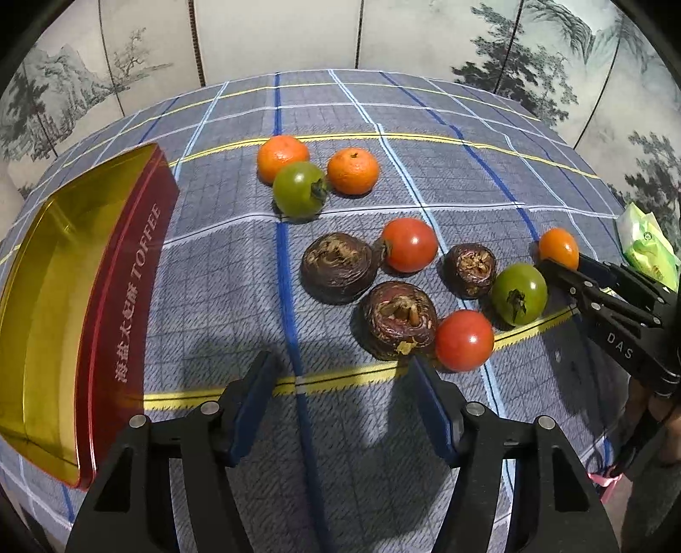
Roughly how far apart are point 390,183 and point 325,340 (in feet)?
0.446

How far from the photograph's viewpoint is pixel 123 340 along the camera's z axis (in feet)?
0.323

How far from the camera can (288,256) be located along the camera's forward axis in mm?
155

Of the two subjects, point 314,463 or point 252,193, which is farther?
point 252,193

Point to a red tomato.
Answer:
[464, 339]

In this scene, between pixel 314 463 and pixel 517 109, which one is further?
pixel 517 109

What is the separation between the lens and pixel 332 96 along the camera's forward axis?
0.297 m

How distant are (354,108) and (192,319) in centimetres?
30.2

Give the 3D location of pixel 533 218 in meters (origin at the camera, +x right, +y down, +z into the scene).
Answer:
(0.183, -0.065, 0.193)

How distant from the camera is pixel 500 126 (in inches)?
12.31

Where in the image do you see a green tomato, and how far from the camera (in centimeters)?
(519,292), 11.7 centimeters

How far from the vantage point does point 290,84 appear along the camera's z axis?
1.091ft

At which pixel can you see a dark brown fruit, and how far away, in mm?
(399,319), 114 mm

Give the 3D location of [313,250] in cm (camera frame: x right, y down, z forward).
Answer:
(-1.4, -1.9, 13.5)

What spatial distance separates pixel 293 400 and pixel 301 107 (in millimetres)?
325

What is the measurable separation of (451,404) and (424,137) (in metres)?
0.273

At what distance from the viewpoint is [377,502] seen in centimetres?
9.1

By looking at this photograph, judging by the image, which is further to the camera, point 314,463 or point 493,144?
point 493,144

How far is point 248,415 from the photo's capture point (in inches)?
2.88

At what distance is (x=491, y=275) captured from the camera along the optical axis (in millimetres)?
135
